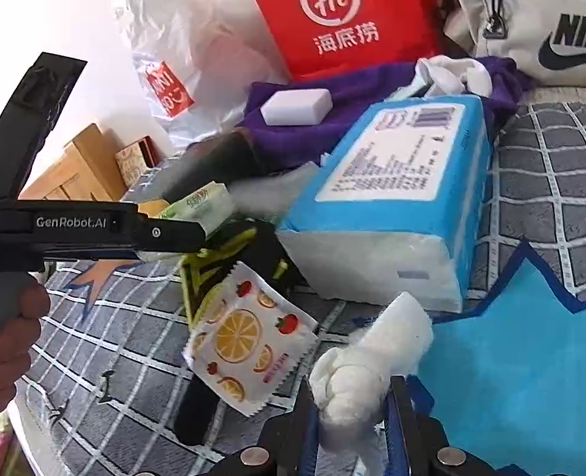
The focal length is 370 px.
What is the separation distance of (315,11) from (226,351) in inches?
18.39

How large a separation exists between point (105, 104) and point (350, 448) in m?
1.131

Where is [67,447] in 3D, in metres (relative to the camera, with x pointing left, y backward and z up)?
(0.181, -0.205, -0.145)

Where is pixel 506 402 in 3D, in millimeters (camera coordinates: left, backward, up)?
(-85, -118, -65)

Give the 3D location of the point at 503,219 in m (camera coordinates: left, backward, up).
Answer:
(-0.128, -0.199, 0.015)

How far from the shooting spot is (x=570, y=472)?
0.082 meters

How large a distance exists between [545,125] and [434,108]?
139 mm

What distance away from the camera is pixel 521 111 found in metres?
0.303

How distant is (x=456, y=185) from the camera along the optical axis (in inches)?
6.40

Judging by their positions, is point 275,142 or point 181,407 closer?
point 181,407

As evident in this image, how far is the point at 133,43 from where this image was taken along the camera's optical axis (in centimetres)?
49.8

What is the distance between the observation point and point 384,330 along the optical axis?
0.134 meters

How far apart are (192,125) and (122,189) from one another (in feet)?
1.909

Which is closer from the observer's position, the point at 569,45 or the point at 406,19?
the point at 569,45

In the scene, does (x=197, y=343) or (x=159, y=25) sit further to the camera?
(x=159, y=25)

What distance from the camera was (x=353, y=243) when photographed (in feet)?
0.553

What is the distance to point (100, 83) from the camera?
0.889 metres

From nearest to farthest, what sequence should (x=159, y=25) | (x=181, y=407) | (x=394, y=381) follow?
1. (x=394, y=381)
2. (x=181, y=407)
3. (x=159, y=25)

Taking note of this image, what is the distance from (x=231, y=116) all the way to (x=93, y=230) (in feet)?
1.501

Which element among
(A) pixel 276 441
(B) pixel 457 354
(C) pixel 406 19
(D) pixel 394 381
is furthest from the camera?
(C) pixel 406 19

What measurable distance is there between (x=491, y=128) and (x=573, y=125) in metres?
0.100

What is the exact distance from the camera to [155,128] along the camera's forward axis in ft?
3.036

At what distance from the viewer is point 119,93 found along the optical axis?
886mm
